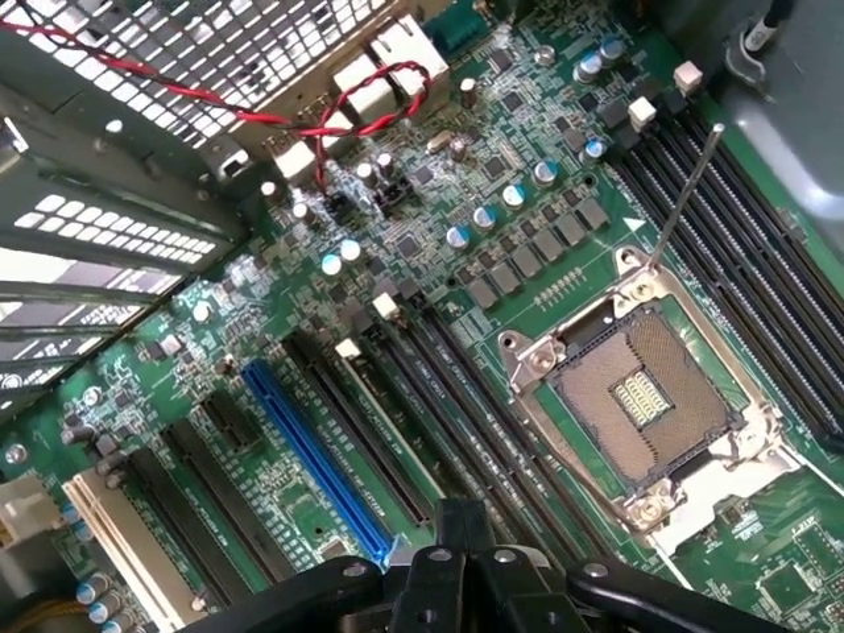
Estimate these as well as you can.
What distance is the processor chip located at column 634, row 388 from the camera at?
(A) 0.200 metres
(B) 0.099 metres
A

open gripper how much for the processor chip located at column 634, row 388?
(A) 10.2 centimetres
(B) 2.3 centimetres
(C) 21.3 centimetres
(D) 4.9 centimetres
D

